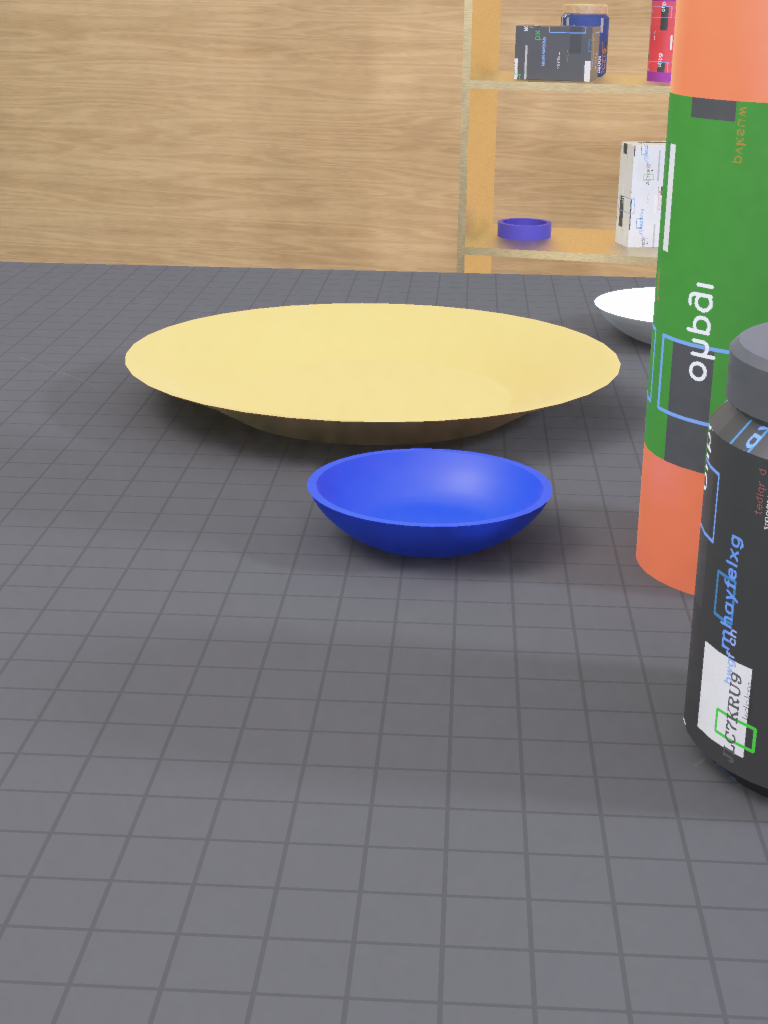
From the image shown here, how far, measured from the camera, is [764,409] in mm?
335

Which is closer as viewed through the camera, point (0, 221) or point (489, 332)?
point (489, 332)

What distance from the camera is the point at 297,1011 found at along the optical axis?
0.284 metres

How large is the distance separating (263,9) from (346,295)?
2481 millimetres

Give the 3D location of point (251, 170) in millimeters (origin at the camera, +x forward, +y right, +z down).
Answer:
(3320, -289, -744)

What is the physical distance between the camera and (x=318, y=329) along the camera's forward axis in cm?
76.0

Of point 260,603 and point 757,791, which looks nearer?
point 757,791

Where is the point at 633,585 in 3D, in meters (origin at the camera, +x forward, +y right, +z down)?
(0.485, 0.079, 0.023)

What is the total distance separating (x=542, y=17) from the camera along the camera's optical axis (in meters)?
3.068

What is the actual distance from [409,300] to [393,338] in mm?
147

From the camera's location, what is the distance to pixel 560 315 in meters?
0.866

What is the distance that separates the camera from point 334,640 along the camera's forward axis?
44.2cm

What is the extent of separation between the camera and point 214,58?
326.1 centimetres

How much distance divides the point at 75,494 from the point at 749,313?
0.255 metres

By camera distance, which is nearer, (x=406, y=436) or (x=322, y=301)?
(x=406, y=436)

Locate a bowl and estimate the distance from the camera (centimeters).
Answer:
(429, 499), 54.6 centimeters

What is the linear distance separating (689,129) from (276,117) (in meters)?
2.936

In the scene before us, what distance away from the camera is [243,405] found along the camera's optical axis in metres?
0.664
